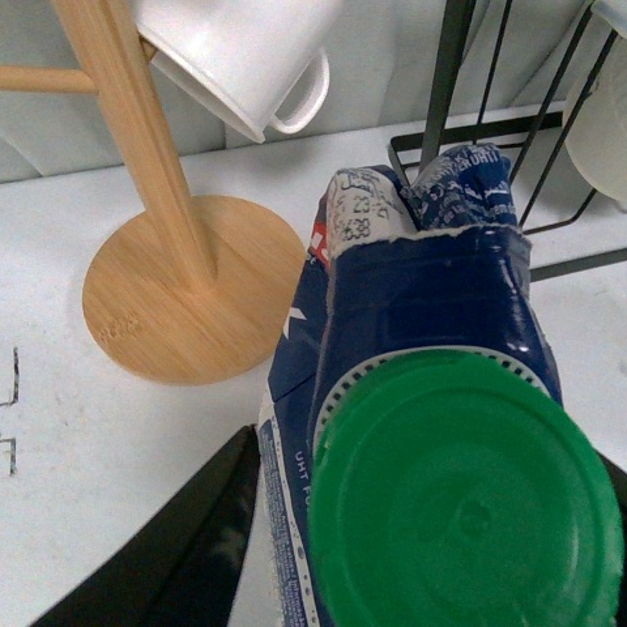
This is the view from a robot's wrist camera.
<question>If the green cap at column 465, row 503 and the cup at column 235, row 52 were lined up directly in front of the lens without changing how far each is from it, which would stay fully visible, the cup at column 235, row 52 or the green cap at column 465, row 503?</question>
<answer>The green cap.</answer>
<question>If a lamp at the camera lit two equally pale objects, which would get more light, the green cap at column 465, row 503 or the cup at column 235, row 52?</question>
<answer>The green cap.</answer>
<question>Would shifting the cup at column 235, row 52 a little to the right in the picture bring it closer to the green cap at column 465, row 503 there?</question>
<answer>Yes.</answer>
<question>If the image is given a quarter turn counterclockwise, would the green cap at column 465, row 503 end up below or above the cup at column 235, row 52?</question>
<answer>Above.</answer>
